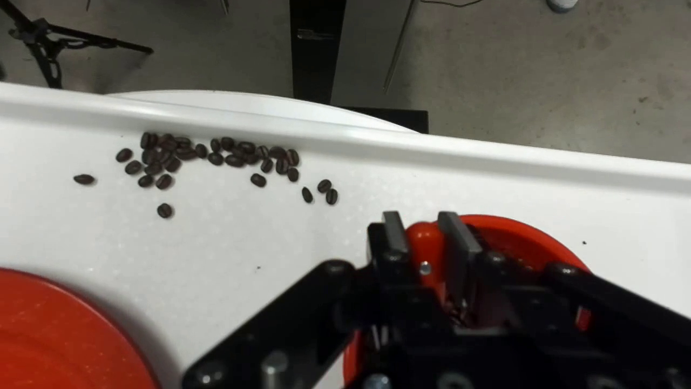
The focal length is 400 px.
The extra depth of the surface at 625,137 over the surface at 478,252 is 1020 millimetres.
The range offset of the surface at 215,19 beyond the surface at 387,253 is 991 millimetres.
The range from the camera to the surface at 191,197 is 266 millimetres.
The surface at 625,137 lies at a distance from the surface at 215,19 of about 1227 millimetres.
The range from the camera to the surface at 589,126 is 1150 millimetres.
